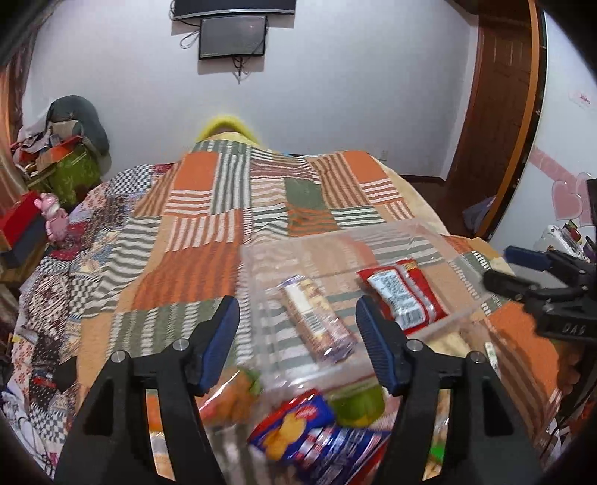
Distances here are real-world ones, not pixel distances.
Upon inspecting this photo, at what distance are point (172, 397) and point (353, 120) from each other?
5.881 ft

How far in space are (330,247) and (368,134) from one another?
1.589 meters

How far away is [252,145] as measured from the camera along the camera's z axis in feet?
2.510

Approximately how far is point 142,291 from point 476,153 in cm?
240.8

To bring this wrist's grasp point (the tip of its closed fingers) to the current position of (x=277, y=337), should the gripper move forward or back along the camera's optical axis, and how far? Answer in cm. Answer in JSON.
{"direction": "forward", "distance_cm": 10.5}

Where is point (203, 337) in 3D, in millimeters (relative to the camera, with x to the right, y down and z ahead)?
(-37, 37, 78)

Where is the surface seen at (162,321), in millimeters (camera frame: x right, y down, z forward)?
(-173, 101, 240)

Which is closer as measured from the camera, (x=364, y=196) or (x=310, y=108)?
(x=364, y=196)

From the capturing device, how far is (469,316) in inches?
9.45

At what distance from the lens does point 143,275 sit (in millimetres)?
330

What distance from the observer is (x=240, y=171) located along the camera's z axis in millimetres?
601

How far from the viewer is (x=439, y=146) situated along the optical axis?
1836mm

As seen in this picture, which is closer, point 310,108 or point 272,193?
point 272,193

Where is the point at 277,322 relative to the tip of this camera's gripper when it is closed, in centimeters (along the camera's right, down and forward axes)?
(-2.5, 5.8, 12.1)

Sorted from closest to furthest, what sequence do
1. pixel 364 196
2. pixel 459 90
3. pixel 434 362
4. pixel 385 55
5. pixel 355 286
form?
pixel 434 362
pixel 355 286
pixel 364 196
pixel 385 55
pixel 459 90

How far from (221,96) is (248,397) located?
150.7 centimetres

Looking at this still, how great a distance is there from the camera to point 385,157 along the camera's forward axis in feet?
5.921

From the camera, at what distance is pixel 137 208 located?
1.567 feet

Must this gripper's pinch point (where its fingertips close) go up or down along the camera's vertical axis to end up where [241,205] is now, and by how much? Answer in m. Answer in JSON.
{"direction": "up", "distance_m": 0.119}

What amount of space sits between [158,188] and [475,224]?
6.368 feet

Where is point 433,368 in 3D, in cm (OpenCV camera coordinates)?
(4.6, 4.4, 6.0)

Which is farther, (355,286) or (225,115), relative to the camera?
(225,115)

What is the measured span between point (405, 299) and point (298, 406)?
0.166m

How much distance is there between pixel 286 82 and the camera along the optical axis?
3.979 ft

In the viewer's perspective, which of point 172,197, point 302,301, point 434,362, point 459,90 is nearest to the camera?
point 434,362

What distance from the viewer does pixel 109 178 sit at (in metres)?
1.207

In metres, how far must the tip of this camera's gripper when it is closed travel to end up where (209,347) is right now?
0.066
